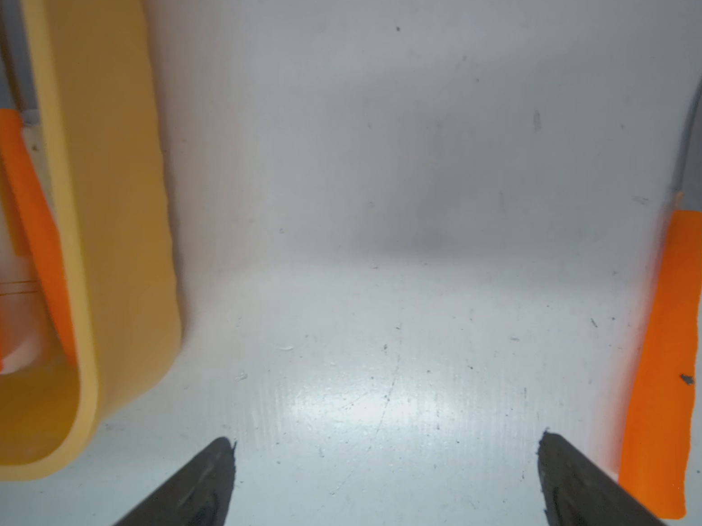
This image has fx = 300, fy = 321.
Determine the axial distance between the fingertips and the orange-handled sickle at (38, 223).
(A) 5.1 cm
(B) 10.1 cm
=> B
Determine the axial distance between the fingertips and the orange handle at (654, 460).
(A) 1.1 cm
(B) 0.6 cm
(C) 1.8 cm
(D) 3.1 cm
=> D
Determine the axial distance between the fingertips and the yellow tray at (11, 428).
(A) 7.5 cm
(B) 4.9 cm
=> B
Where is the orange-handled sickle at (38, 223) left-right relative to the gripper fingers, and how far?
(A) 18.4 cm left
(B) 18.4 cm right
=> A
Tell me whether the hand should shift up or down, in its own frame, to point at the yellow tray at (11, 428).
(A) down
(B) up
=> A
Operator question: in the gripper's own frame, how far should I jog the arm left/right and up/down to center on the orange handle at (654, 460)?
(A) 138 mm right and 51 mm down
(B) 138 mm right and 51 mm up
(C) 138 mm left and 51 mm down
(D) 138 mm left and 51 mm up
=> A
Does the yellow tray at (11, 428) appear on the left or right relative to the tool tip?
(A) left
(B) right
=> A
